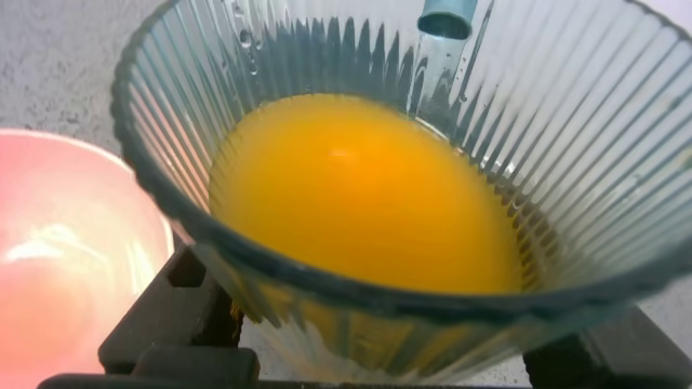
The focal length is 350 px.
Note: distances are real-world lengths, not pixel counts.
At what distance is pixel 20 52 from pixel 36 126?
8.4 cm

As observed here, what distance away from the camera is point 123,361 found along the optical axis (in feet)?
0.206

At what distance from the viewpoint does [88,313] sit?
0.633 ft

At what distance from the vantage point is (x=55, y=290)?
0.636 ft

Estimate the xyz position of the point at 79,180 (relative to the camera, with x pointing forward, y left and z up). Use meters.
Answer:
(0.188, 0.143, 0.009)

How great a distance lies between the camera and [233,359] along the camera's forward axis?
6.2 cm

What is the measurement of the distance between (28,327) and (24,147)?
0.310 ft

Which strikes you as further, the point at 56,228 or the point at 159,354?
the point at 56,228

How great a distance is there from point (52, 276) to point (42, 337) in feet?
0.106

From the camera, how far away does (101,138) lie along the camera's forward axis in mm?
266

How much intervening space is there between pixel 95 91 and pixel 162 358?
0.309 meters

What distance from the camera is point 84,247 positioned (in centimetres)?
19.8

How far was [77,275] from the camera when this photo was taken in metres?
0.197

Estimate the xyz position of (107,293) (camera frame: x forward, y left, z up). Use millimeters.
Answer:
(195, 132, -53)

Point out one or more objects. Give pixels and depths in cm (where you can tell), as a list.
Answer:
- liquid [357, 195]
- cup [562, 141]
- pink bowl [65, 249]: 19.7 cm

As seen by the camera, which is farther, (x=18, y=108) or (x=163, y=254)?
(x=18, y=108)

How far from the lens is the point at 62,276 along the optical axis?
0.196 metres
